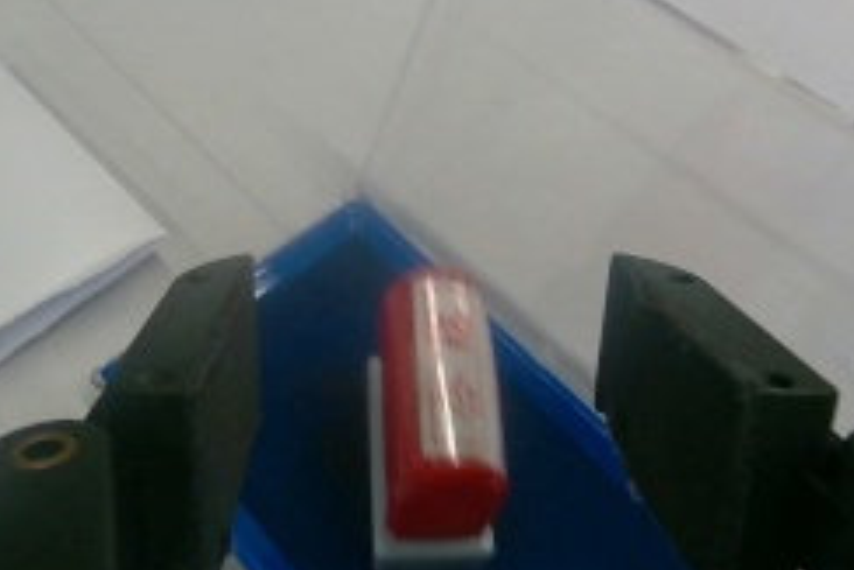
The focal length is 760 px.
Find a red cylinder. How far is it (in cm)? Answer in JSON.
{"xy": [442, 421], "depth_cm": 12.0}
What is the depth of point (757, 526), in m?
0.073
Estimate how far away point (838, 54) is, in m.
0.274
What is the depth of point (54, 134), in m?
0.227
